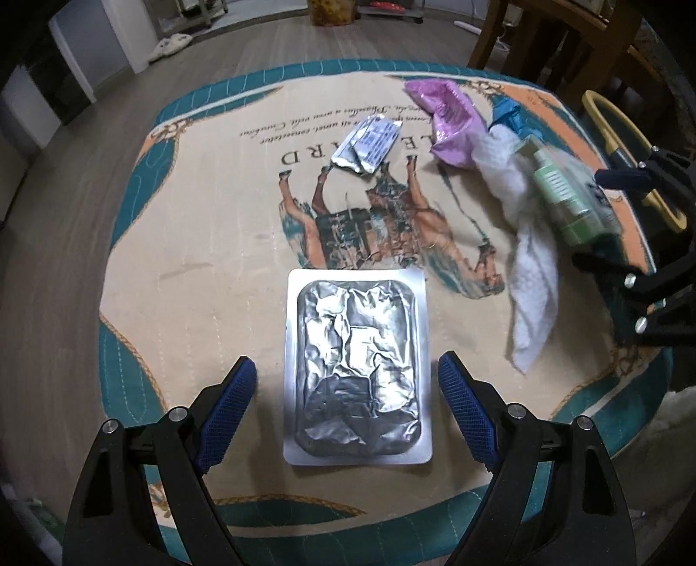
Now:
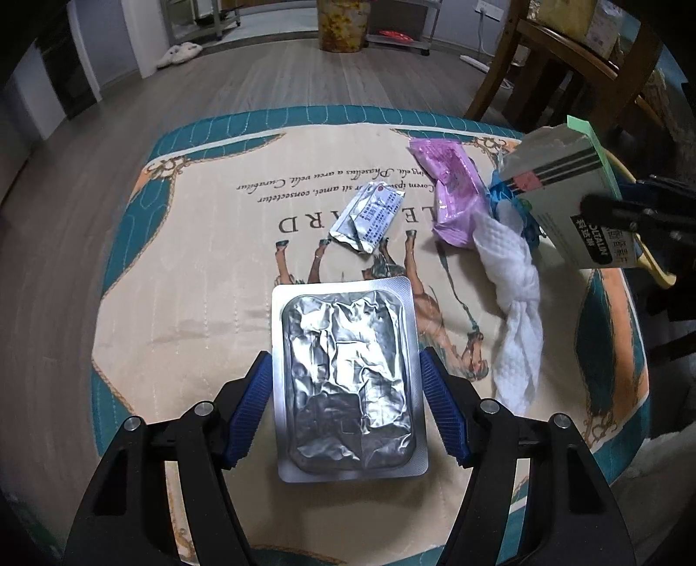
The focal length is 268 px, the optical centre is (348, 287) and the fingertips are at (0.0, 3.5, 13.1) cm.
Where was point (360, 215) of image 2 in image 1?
[359, 141]
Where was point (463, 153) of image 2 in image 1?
[455, 88]
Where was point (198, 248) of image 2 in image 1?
[203, 189]
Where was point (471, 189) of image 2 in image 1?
[465, 115]
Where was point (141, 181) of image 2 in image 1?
[146, 146]
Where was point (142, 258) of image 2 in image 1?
[150, 208]
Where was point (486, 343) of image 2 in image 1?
[499, 257]
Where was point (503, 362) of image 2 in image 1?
[519, 274]
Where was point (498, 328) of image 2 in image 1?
[509, 242]
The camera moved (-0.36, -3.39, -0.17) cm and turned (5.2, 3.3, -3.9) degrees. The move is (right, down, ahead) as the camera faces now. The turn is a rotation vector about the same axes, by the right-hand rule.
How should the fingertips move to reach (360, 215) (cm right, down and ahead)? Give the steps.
Same point in image 1: (359, 141)
Lens distortion: too large to triangulate
Depth by eye ~ 16.5 cm
Right of the camera = (x - centre x) * depth / focal length = (360 - 348) * 16.5 / 268 = 0.7 cm
Down from the camera = (y - centre y) * depth / focal length = (215 - 287) * 16.5 / 268 = -4.4 cm
Offset = (right, down, depth) - fingertips = (0.7, -4.4, 16.5) - (0.0, 3.5, 13.1) = (0.7, -7.9, 3.4) cm
If I closed now, would that point be between the fingertips? no
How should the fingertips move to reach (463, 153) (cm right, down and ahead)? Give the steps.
Same point in image 1: (455, 88)
Lens distortion: too large to triangulate
Depth by eye ~ 17.9 cm
Right of the camera ~ 9.1 cm
Down from the camera ~ -10.6 cm
Offset = (right, down, depth) - fingertips = (9.1, -10.6, 17.9) - (0.0, 3.5, 13.1) = (9.1, -14.1, 4.8) cm
If I closed now, would that point be between the fingertips? no
